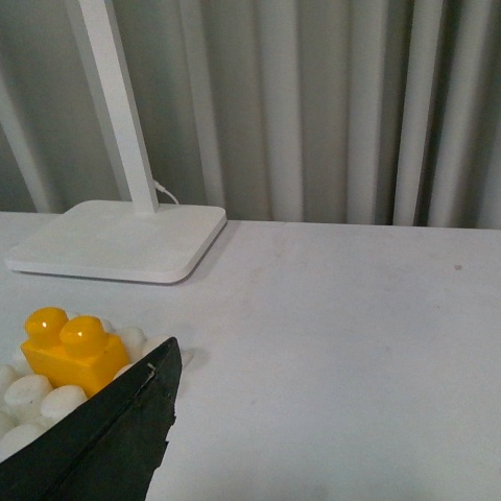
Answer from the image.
how far r the fingers from the yellow block
(Unit: m)
About 0.228m straight-line.
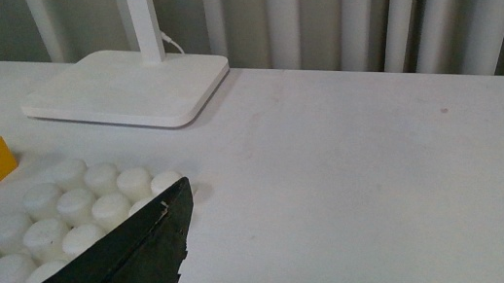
how far r the fingers from the yellow block
(Unit: m)
About 0.392m straight-line.
